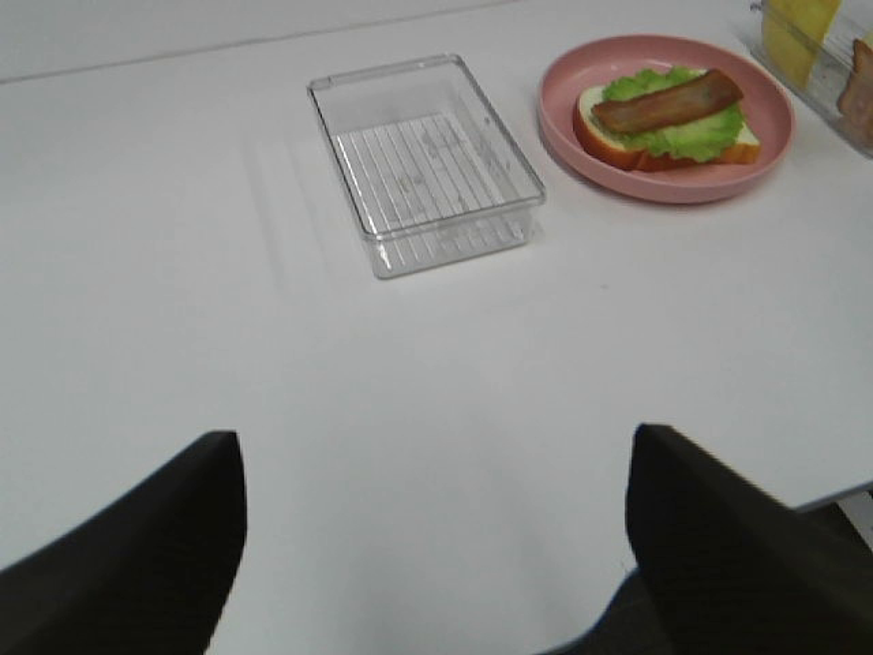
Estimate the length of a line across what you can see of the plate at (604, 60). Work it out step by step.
Actual size ≈ 20.4 cm
Opposite edges: (539, 93), (788, 143)
Size in the image = sqrt((788 - 539)^2 + (143 - 93)^2) = 254 px
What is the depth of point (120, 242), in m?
0.50
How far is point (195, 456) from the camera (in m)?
0.10
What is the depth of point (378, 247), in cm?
45.2
